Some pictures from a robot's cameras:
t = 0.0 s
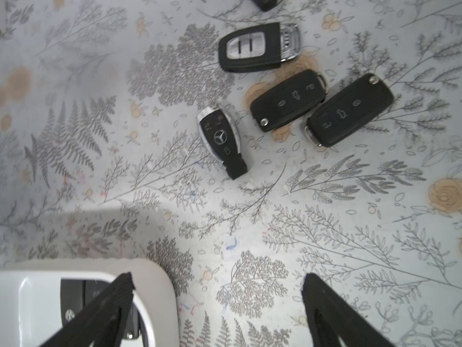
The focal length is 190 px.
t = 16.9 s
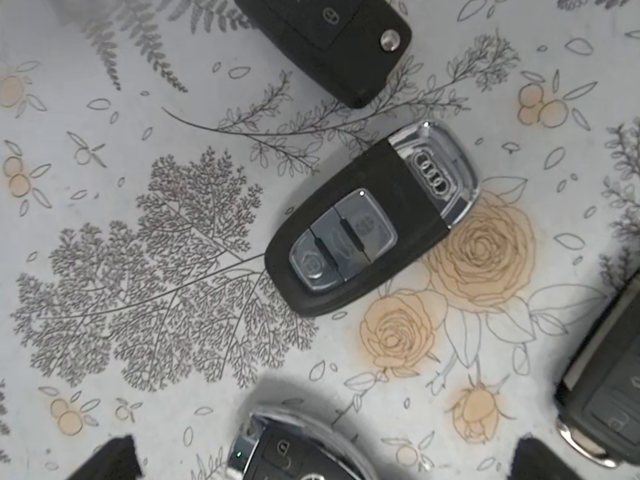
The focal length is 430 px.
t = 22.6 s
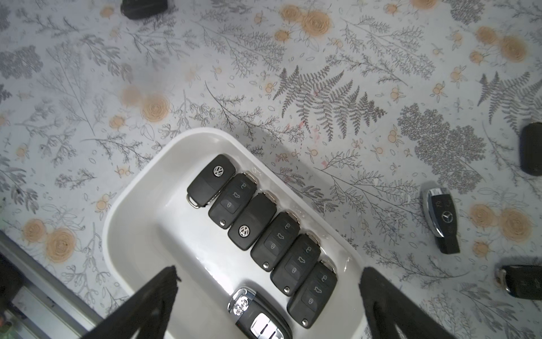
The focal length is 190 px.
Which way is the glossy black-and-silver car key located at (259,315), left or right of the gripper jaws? left
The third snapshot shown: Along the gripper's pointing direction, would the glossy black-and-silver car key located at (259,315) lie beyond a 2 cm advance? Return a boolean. True
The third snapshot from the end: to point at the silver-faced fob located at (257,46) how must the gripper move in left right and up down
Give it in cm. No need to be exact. right 4; up 11
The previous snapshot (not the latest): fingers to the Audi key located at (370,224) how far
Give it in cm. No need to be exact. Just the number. 7
